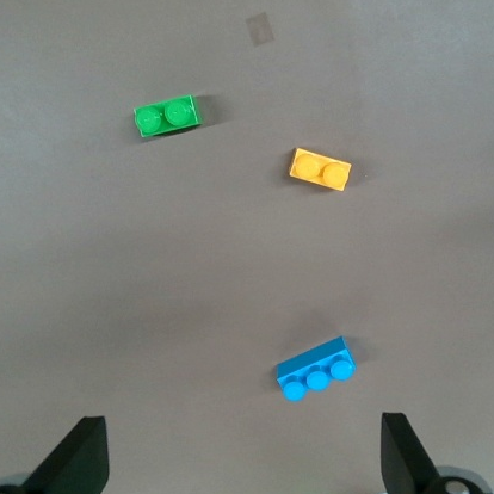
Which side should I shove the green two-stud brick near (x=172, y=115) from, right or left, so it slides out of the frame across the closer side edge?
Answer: right
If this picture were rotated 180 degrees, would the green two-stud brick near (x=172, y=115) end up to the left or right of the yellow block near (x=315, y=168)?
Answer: right
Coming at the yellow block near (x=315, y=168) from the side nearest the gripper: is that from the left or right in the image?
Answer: left
